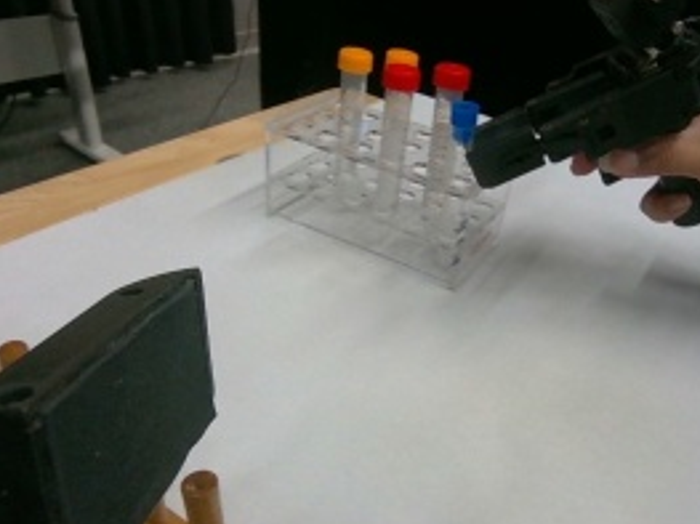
Assess if the blue-capped tube @ 464,121 is at a larger distance from the camera than the surface at 565,434.
Yes

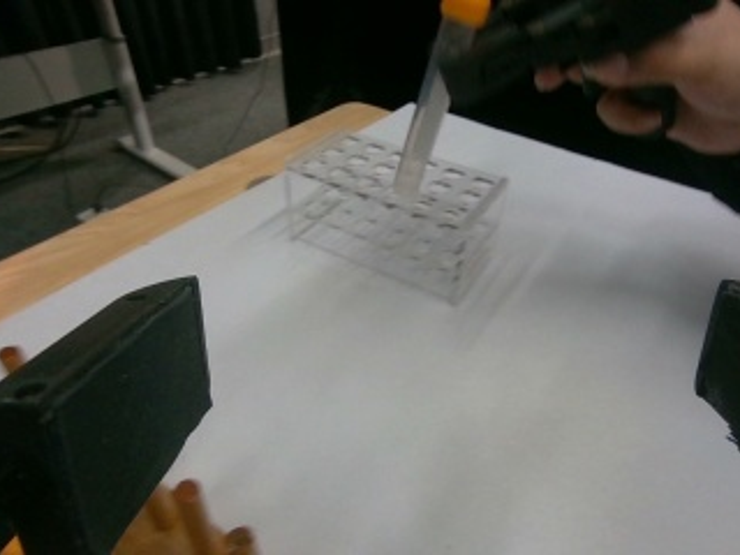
Assess if the surface at 91,56 is at a larger distance from the camera than the surface at 415,479.
Yes

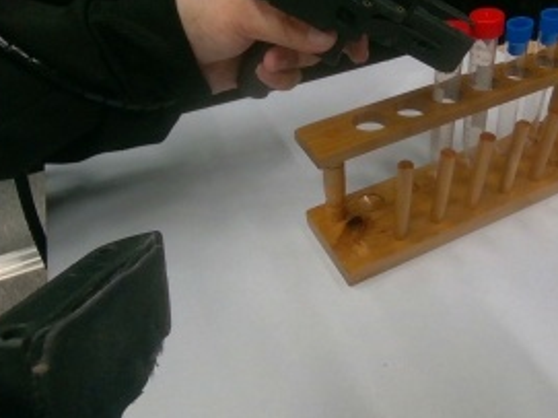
Assess if the surface at 171,390 is at a larger distance from the camera than the rack @ 480,196.
No

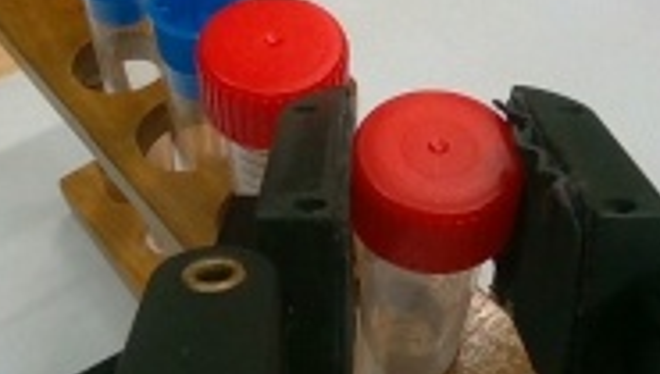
Assess if the surface at 112,222 is at a larger distance from the camera than the red-capped tube @ 269,69.
Yes

